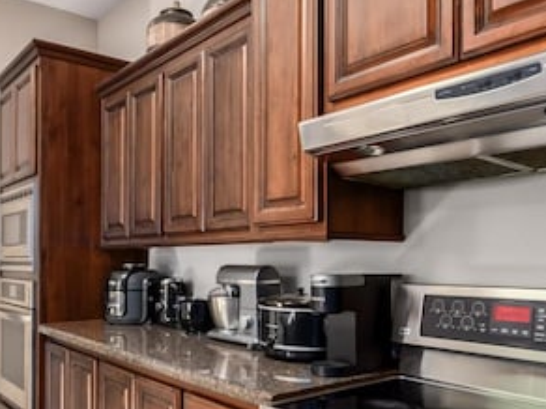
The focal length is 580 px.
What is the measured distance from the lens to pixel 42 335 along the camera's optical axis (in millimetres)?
3031

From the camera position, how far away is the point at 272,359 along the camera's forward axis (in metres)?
2.03

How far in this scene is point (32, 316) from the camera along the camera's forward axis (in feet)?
10.2

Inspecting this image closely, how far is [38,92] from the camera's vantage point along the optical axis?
316 cm

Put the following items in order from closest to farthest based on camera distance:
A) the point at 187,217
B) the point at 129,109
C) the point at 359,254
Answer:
the point at 359,254 → the point at 187,217 → the point at 129,109

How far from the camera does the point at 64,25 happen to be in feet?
13.5

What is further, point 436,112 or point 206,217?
point 206,217

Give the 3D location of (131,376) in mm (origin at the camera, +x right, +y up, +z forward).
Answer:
(-542, -659, 2188)

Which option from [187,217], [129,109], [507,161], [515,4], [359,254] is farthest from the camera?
[129,109]

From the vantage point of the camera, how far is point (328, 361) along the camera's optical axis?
187 cm

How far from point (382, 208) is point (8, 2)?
10.4 feet

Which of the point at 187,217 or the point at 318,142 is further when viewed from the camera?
the point at 187,217

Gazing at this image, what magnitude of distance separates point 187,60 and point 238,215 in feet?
2.58

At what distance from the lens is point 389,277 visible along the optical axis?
1932 millimetres

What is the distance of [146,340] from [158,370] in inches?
20.3

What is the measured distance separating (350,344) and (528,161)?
29.3 inches

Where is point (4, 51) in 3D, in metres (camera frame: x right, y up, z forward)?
(-1.79, 1.02, 3.81)

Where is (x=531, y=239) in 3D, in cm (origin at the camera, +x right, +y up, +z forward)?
(74, -10, 167)

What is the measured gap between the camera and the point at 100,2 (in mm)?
3976

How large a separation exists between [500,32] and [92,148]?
254 centimetres

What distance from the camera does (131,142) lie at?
3.03 m

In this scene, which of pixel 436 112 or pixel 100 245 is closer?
pixel 436 112

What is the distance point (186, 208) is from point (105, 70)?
1324 millimetres
